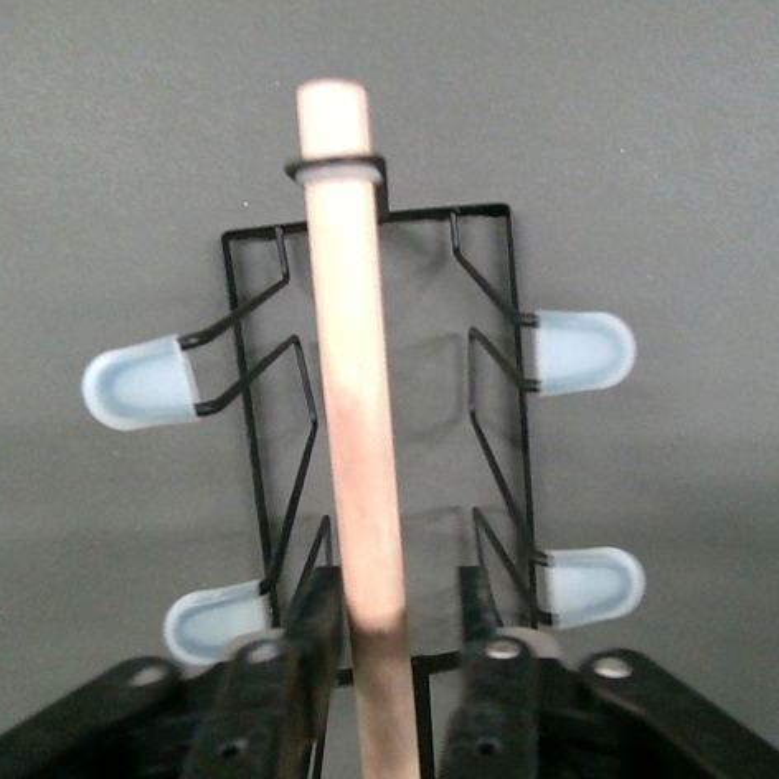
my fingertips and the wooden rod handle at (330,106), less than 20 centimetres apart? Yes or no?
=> Yes
